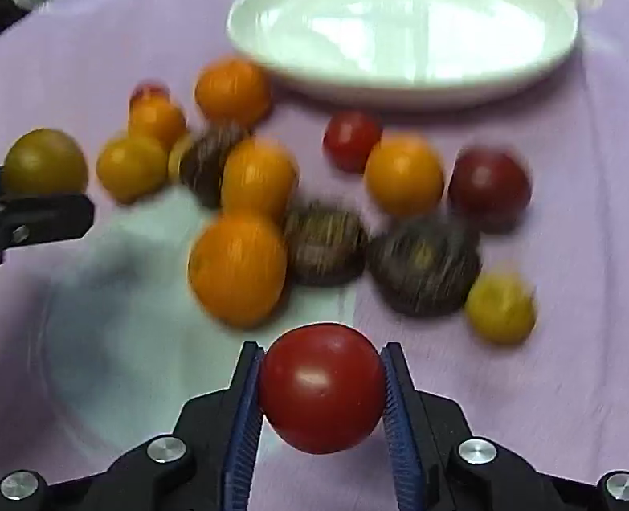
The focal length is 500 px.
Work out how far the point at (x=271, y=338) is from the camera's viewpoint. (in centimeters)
It's 20.2 cm away.
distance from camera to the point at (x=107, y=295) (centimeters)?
22.8 cm, roughly.
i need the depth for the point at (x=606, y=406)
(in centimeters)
Maybe 15.9 cm.
